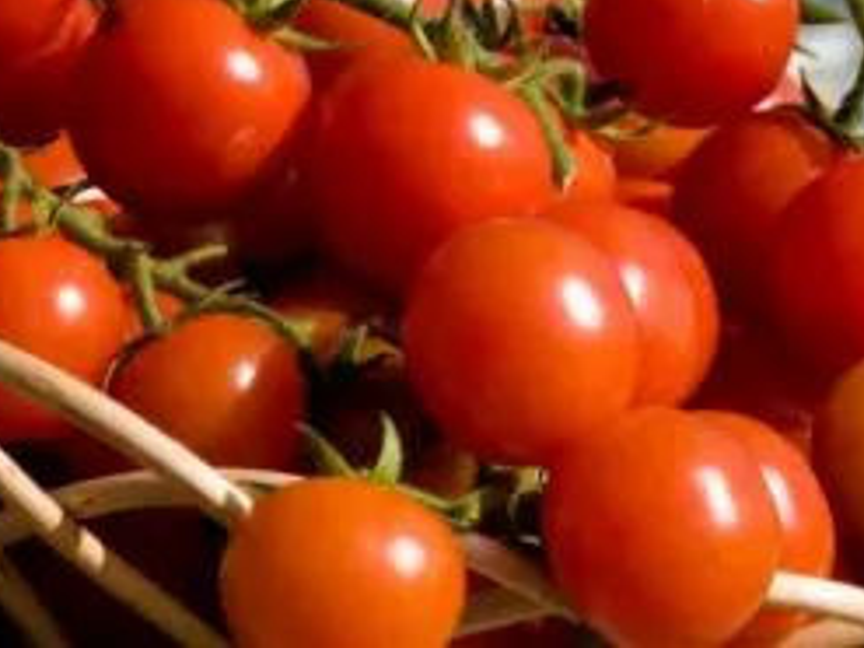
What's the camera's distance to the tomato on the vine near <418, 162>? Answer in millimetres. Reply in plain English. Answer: I'd say 595 mm.
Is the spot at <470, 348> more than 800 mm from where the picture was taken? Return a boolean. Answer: False
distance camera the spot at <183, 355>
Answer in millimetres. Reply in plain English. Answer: 581 mm or so.
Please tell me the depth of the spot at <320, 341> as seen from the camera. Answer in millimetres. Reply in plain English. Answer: I'd estimate 597 mm.
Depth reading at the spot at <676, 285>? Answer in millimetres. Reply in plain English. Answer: About 599 mm from the camera.
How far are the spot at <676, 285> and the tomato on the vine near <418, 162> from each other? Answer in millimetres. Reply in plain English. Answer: Looks like 38 mm.
